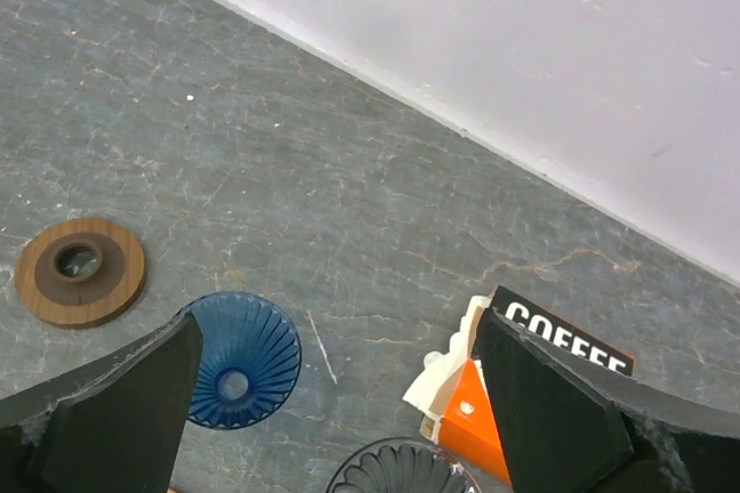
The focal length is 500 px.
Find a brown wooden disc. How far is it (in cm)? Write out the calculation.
Position in the image: (78, 275)
Edges: (15, 273), (144, 273)
Apparent size = 144 - 15 = 129 px
Actual size ~ 10.0 cm
Distance from the camera = focal length * actual size / apparent size = 500 * 10.0 / 129 = 38.8 cm
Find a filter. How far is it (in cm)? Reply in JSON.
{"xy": [250, 366], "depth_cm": 39.1}
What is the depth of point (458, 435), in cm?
36.0
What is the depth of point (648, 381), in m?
0.462
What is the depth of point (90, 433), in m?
0.085
